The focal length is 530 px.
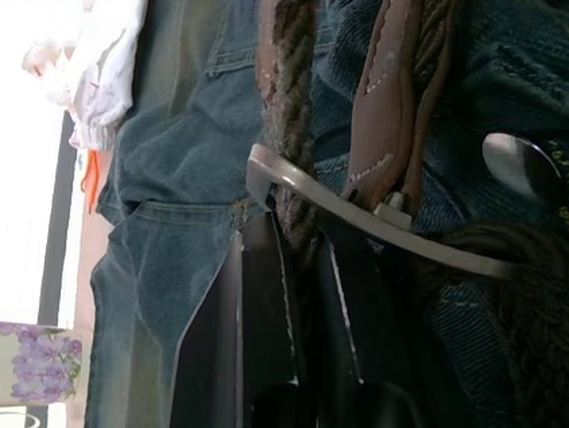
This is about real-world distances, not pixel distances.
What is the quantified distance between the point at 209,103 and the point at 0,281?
0.617 meters

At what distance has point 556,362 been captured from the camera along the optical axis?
0.081 metres

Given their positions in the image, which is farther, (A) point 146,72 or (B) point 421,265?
(A) point 146,72

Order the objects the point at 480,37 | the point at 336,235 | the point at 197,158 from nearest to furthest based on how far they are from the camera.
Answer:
the point at 336,235 < the point at 480,37 < the point at 197,158

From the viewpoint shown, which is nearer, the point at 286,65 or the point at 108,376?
the point at 286,65

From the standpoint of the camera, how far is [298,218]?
0.081 m

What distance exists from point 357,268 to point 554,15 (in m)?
0.059

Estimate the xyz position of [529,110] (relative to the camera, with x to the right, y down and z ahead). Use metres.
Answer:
(0.043, -0.018, 0.095)

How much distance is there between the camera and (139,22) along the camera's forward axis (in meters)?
0.412

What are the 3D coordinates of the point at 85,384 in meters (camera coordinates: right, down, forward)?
(-0.164, 0.140, 0.432)

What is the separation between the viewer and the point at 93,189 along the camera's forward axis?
1.834 feet

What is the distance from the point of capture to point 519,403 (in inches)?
3.40

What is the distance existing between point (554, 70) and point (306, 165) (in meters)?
0.047

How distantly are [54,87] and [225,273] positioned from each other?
0.532 meters

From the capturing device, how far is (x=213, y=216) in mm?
240

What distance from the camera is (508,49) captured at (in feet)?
0.317

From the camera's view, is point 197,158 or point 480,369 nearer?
point 480,369

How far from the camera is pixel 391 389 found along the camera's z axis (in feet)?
0.196

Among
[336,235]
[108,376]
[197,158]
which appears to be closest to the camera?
[336,235]

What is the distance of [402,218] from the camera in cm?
8.0

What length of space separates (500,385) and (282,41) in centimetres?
7.0

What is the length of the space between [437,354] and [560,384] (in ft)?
0.087

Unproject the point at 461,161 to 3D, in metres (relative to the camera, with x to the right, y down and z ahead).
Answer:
(0.037, -0.011, 0.113)
